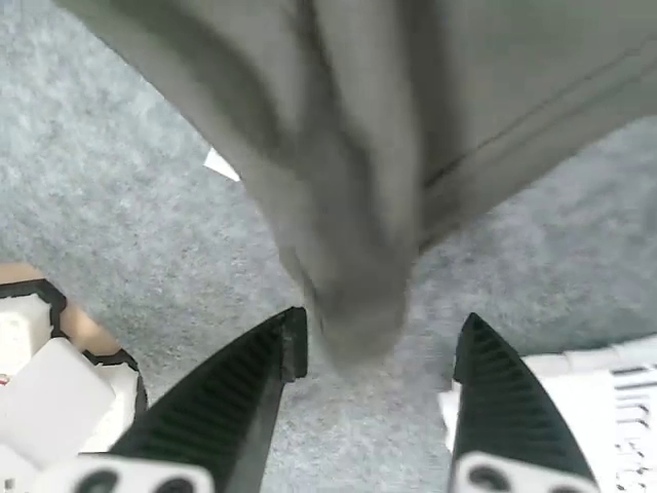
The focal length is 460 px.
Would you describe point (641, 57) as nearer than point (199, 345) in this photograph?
Yes

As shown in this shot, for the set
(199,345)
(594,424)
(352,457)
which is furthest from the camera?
(352,457)

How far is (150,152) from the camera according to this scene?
18.2 cm

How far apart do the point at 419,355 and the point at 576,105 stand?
4.78 inches

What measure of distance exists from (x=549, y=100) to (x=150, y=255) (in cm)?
16.9

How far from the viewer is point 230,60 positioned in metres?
0.148

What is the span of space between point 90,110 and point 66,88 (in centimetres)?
1.1

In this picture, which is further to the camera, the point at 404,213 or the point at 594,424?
the point at 594,424

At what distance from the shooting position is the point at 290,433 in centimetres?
25.2

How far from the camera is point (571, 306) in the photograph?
0.189 metres

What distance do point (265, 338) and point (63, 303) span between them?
0.166 metres

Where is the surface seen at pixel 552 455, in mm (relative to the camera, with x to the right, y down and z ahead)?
(36, 35, 78)

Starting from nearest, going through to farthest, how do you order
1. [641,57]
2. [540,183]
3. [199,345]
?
[641,57], [540,183], [199,345]

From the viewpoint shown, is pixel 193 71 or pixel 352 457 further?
pixel 352 457

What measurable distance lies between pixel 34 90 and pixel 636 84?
21.1 cm

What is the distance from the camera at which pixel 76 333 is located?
24.2 cm

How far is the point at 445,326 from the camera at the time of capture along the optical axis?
0.203 metres

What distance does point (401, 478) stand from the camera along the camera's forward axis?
26.0 cm

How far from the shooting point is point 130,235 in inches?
7.98

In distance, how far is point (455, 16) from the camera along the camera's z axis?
5.25 inches

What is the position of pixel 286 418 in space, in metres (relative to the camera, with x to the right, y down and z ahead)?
(-0.027, 0.091, 0.246)

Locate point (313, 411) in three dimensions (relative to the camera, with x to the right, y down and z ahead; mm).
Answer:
(-13, 85, 241)

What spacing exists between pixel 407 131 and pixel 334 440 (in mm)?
177
